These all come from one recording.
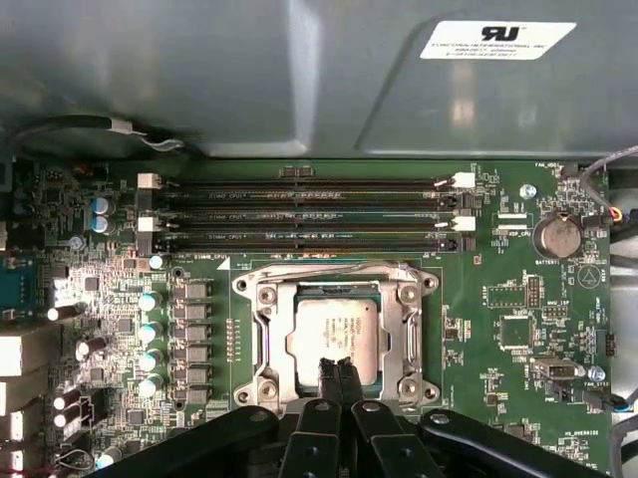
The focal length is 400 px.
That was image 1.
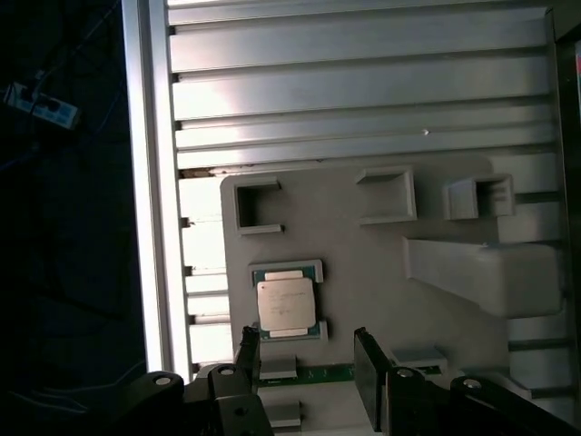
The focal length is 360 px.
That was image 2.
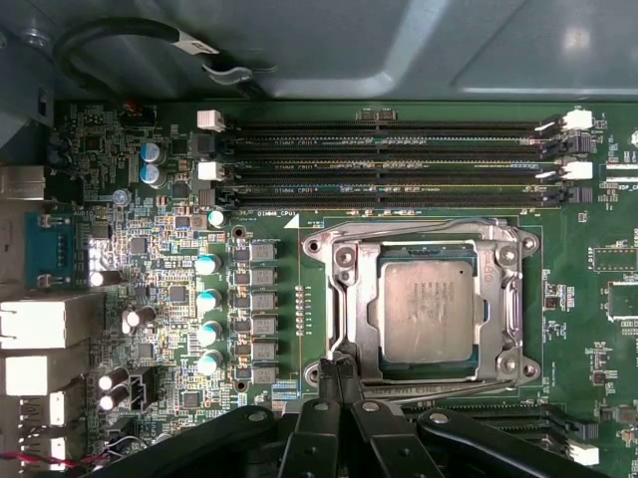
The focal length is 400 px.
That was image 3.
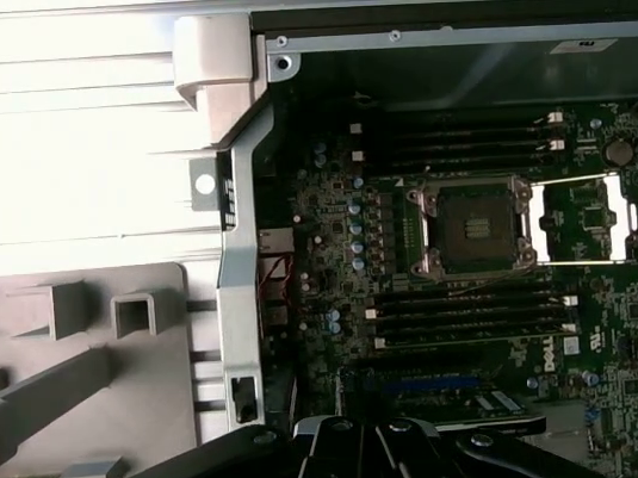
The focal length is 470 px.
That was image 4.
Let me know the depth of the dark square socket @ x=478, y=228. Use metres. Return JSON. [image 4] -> {"answer_m": 0.354}
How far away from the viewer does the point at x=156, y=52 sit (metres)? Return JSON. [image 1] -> {"answer_m": 0.105}
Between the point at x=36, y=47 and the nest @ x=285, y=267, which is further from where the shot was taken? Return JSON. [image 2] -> {"answer": "point at x=36, y=47"}
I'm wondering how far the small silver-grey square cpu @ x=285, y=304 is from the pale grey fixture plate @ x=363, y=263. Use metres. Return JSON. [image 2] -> {"answer_m": 0.070}
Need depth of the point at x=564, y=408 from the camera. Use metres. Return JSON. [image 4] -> {"answer_m": 0.347}
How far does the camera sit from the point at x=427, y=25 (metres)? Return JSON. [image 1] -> {"answer_m": 0.086}
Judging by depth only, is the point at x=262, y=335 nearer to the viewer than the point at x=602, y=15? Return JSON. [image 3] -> {"answer": false}
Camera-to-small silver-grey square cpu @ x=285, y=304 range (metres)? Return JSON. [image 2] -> {"answer_m": 0.271}
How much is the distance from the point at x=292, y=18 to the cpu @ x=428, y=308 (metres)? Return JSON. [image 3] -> {"answer_m": 0.120}
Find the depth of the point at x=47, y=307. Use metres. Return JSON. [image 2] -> {"answer_m": 1.141}
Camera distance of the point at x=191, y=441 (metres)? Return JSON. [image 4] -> {"answer_m": 0.370}
